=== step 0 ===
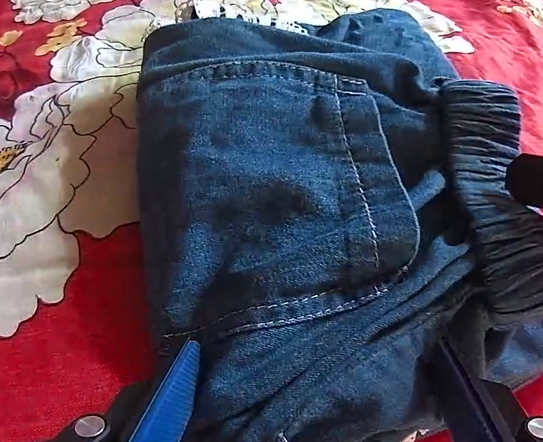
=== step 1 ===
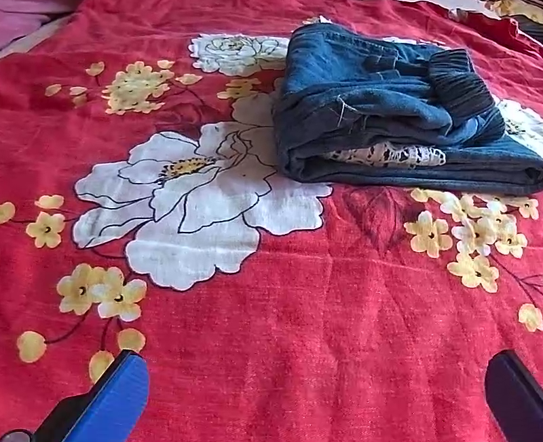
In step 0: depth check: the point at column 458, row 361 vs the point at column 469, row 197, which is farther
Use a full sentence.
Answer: Of the pair the point at column 458, row 361 and the point at column 469, row 197, the one farther out is the point at column 469, row 197.
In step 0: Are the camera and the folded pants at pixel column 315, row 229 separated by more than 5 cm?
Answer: yes
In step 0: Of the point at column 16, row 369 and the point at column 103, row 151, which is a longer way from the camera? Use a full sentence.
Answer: Of the point at column 16, row 369 and the point at column 103, row 151, the more remote from the camera is the point at column 103, row 151.
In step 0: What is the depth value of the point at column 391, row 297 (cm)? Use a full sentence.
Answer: Seen from the camera, the point at column 391, row 297 lies at a depth of 11.3 cm.
